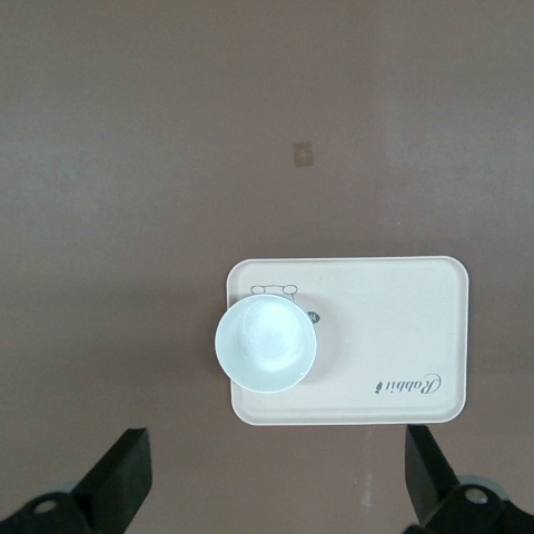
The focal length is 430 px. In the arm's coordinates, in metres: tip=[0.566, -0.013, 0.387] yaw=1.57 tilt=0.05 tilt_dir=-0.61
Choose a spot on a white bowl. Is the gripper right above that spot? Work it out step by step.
White bowl: at (265, 338)
Spot straight below the gripper: (308, 280)
Error right in the image ~ -0.055 m
Error up in the image ~ -0.070 m
Image right, in the arm's axes = (cos(yaw), sin(yaw)) = (cos(1.57), sin(1.57)) = (0.001, 1.000)
Image up, in the arm's axes = (-sin(yaw), cos(yaw)) = (-1.000, 0.001)
Move = error right * image right + error up * image up = -0.055 * (0.001, 1.000) + (-0.070) * (-1.000, 0.001) = (0.070, -0.055) m
Goal = tip + move = (0.566, -0.013) + (0.070, -0.055) = (0.636, -0.068) m
Length of the move = sqrt(0.070**2 + (-0.055)**2) = 0.089 m
Lined up (within 0.02 m)? 0.089 >= 0.02, so no
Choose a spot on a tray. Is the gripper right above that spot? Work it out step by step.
Tray: at (388, 316)
Spot straight below the gripper: (308, 280)
Error right in the image ~ 0.103 m
Error up in the image ~ -0.048 m
Image right, in the arm's axes = (cos(yaw), sin(yaw)) = (cos(1.57), sin(1.57)) = (0.001, 1.000)
Image up, in the arm's axes = (-sin(yaw), cos(yaw)) = (-1.000, 0.001)
Move = error right * image right + error up * image up = 0.103 * (0.001, 1.000) + (-0.048) * (-1.000, 0.001) = (0.048, 0.103) m
Goal = tip + move = (0.566, -0.013) + (0.048, 0.103) = (0.614, 0.090) m
Length of the move = sqrt(0.048**2 + 0.103**2) = 0.114 m
Lined up (within 0.02 m)? 0.114 >= 0.02, so no
